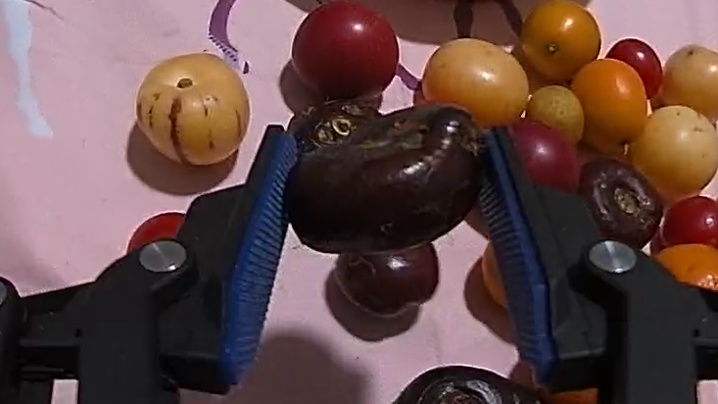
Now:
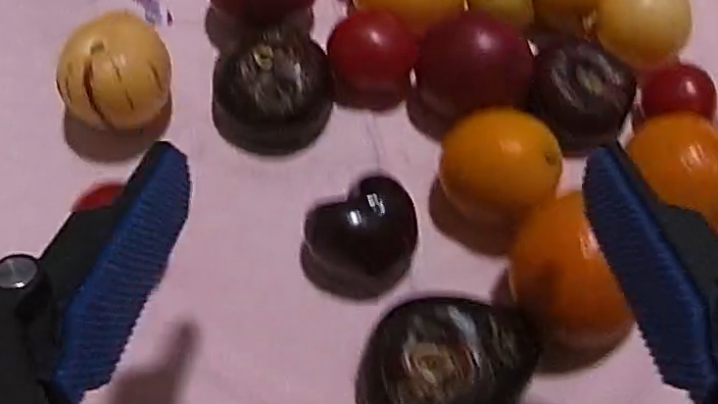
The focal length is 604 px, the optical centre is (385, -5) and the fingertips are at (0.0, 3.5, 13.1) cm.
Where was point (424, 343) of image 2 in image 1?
out of view
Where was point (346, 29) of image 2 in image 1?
[415, 115]
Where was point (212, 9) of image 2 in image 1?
[291, 69]
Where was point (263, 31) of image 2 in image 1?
[342, 103]
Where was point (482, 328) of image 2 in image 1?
out of view
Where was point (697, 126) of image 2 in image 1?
[714, 255]
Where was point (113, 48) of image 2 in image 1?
[200, 87]
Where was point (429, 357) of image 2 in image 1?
out of view
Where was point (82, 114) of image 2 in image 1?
[159, 143]
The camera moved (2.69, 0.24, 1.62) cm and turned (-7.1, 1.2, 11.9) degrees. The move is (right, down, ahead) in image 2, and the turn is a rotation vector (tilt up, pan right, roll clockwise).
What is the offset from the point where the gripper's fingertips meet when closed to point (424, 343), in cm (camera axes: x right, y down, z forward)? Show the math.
Same point in image 1: out of view, so can't triangulate
Depth by eye ≈ 13.1 cm
Right of the camera ≈ 1.0 cm
Down from the camera ≈ 8.6 cm
Offset = (right, down, depth) - fingertips = (1.0, 8.6, 13.1) - (0.0, 3.5, 13.1) = (1.0, 5.1, 0.0) cm
Between the fingers? no
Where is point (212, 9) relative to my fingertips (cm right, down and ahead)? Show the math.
Same point in image 1: (291, 69)
Lens distortion: small
Without the rotation = (291, 69) rotated by (7.1, -1.2, -11.9) degrees = (288, 13)
Disparity in x = 288 - 212 = 76 px
Pixels from centre = 288 - 385 = -97 px
Depth = (focal length × move right - pixels from centre × move ahead) / disparity = (604 × 2.69 - (-97) × 1.62) / 76 = (1624.76 - (-157.14)) / 76 = 1781.9 / 76 = 23.4 cm
Right of the camera ≈ -6.9 cm
Down from the camera ≈ 0.6 cm
Offset = (right, down, depth) - fingertips = (-6.9, 0.6, 23.4) - (0.0, 3.5, 13.1) = (-6.9, -2.9, 10.3) cm
Between the fingers? no
